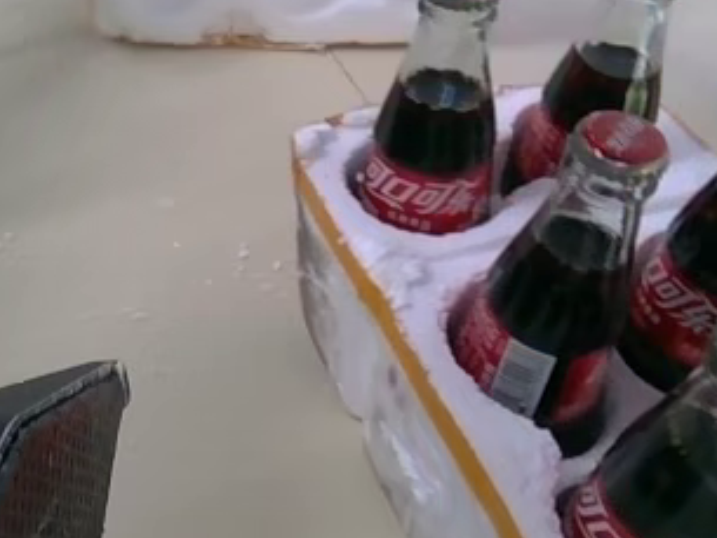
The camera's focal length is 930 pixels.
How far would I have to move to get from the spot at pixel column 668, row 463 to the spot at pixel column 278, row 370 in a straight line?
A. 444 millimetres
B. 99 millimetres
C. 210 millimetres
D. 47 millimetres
C. 210 millimetres
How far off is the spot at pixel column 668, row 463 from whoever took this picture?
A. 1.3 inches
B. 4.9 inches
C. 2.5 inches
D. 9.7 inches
D. 9.7 inches
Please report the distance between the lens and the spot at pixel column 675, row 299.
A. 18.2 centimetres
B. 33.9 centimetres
B. 33.9 centimetres
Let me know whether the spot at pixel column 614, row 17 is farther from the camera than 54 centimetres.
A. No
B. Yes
A. No
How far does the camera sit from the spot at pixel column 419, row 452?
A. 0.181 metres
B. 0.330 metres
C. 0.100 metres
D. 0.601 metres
B. 0.330 metres
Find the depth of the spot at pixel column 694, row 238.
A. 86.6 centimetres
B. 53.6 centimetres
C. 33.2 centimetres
C. 33.2 centimetres
